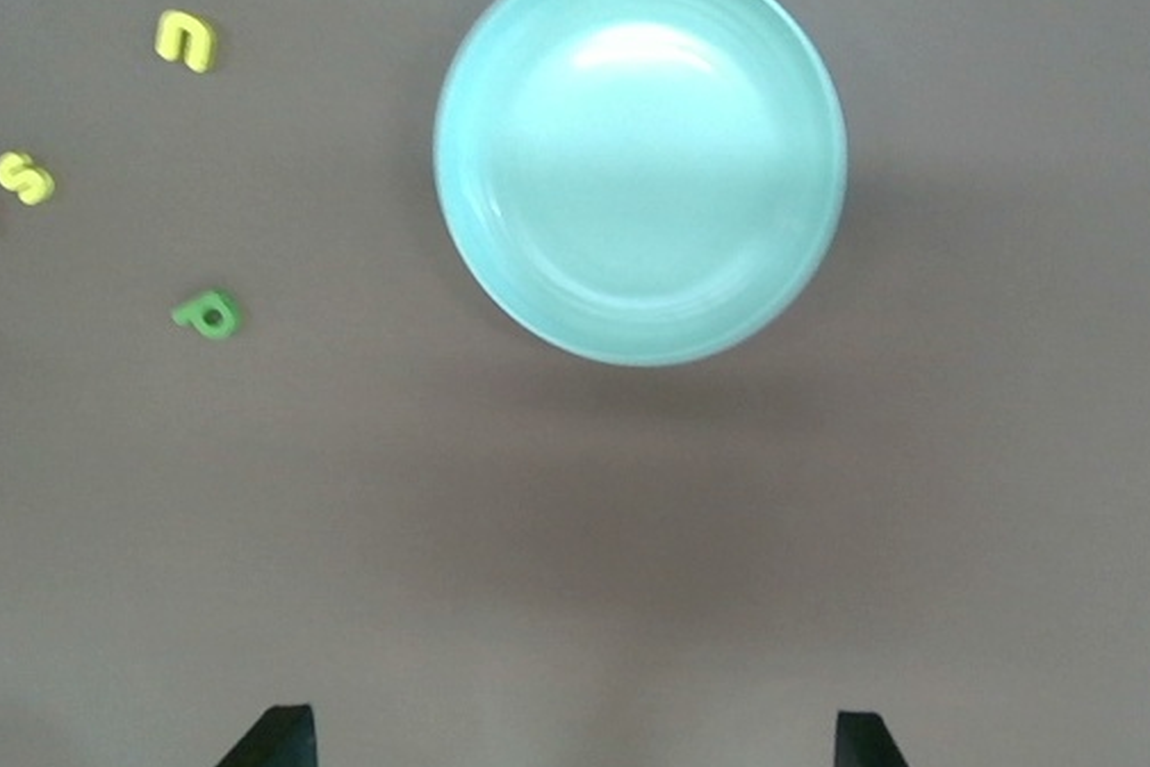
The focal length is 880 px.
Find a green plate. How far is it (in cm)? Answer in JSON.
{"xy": [638, 155], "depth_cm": 44.7}
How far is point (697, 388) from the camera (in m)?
0.497
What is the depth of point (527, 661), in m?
0.573
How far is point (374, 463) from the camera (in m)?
0.524
